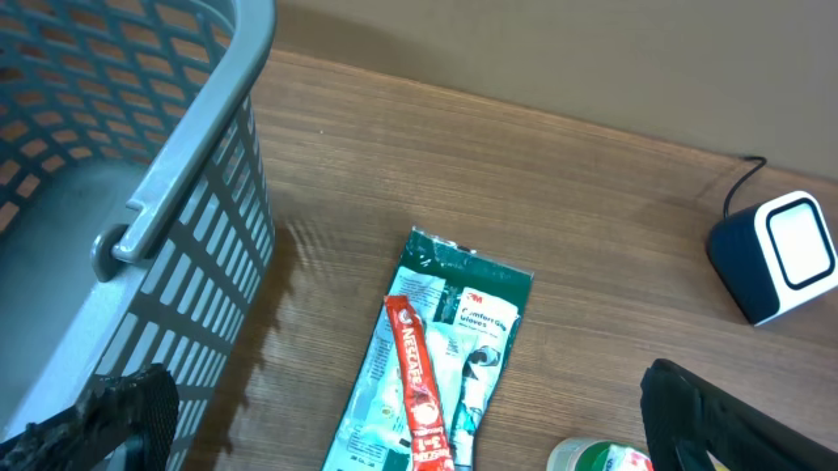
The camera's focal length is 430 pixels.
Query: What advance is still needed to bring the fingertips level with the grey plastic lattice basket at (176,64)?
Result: Looks like 257mm.
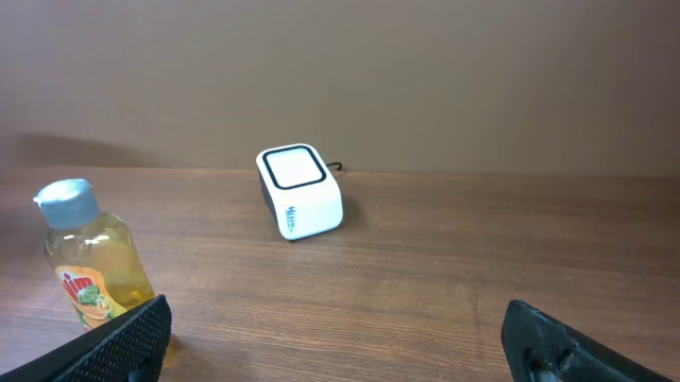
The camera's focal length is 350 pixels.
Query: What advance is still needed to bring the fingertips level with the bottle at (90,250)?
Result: Looks like 129mm.
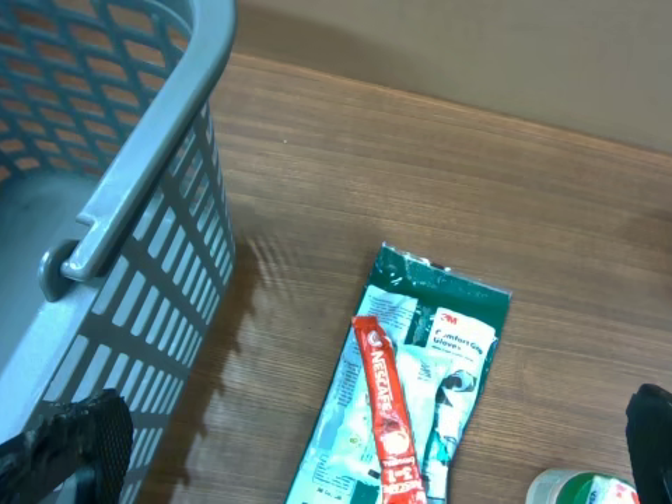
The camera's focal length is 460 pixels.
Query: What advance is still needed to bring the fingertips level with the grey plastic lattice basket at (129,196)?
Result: Looks like 88mm.
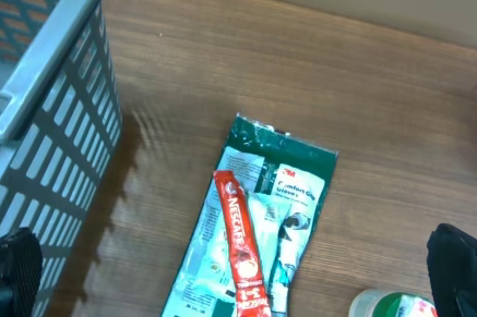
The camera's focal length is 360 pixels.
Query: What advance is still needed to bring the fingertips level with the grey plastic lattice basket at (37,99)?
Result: Looks like 84mm.
